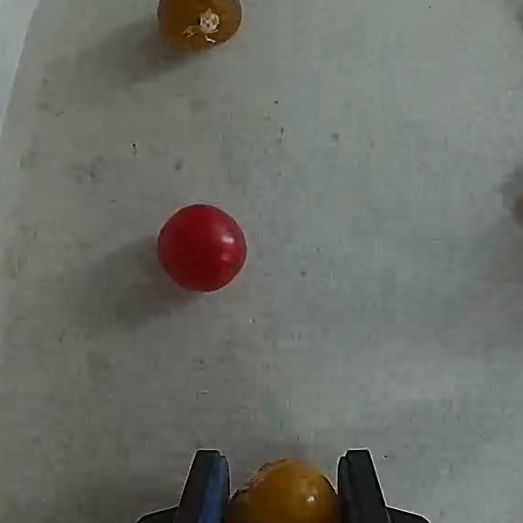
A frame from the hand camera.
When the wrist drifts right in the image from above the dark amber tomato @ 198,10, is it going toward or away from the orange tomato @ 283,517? Toward.
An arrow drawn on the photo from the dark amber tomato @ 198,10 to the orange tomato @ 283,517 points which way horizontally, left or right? Right.
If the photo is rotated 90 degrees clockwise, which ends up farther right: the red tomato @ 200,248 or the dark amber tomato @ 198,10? The dark amber tomato.
